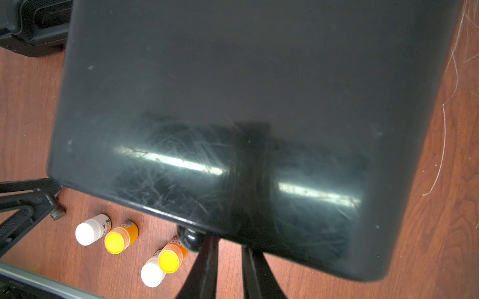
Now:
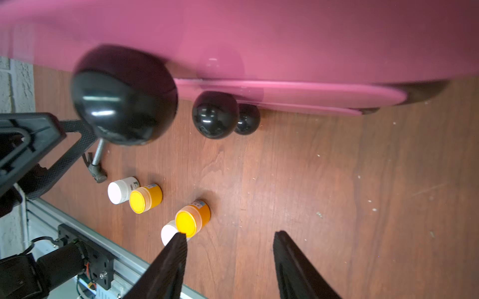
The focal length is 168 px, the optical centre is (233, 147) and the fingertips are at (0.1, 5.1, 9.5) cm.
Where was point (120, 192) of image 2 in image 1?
[93, 233]
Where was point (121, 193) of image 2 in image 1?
[94, 235]
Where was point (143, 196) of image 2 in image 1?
[122, 238]
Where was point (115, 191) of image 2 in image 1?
[86, 232]
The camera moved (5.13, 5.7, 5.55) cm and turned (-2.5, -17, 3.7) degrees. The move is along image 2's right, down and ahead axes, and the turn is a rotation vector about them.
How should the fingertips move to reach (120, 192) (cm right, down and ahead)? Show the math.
In image 1: (93, 233)
Lens distortion: small
Without the rotation = (93, 233) rotated by (2.5, 17, -3.7) degrees = (168, 217)
Shift in x = 168 - 120 = 48 px
Pixels from centre = 168 - 233 = -65 px
Depth = (focal length * move right - pixels from centre * move ahead) / shift = (168 * 5.13 - (-65) * 5.55) / 48 = (861.84 - (-360.75)) / 48 = 1222.59 / 48 = 25.5 cm
Right of the camera ≈ -17.1 cm
Down from the camera ≈ 6.4 cm
Offset = (right, down, depth) - fingertips = (-17.1, 6.4, 25.5) - (0.1, 5.1, 9.5) = (-17.2, 1.3, 16.0) cm
If I closed now, would that point be between the fingertips? no
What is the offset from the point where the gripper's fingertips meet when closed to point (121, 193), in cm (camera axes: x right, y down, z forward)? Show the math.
In image 1: (94, 235)
Lens distortion: small
Without the rotation = (94, 235) rotated by (2.5, 17, -3.7) degrees = (169, 218)
Shift in x = 169 - 121 = 48 px
Pixels from centre = 169 - 233 = -64 px
Depth = (focal length * move right - pixels from centre * move ahead) / shift = (168 * 5.13 - (-64) * 5.55) / 48 = (861.84 - (-355.2)) / 48 = 1217.04 / 48 = 25.4 cm
Right of the camera ≈ -16.9 cm
Down from the camera ≈ 6.6 cm
Offset = (right, down, depth) - fingertips = (-16.9, 6.6, 25.4) - (0.1, 5.1, 9.5) = (-17.0, 1.5, 15.9) cm
If I closed now, would that point be between the fingertips? no
